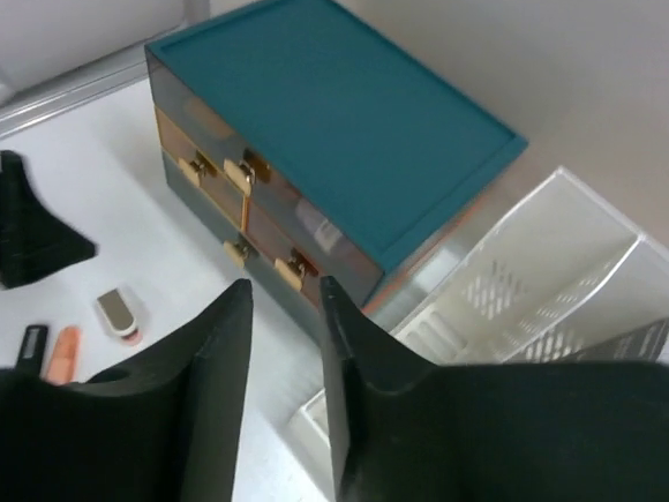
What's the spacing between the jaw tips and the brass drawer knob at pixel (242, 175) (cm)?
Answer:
28.2 cm
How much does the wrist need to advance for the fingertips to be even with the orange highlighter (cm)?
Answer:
12.0 cm
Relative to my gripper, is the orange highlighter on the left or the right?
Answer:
Left
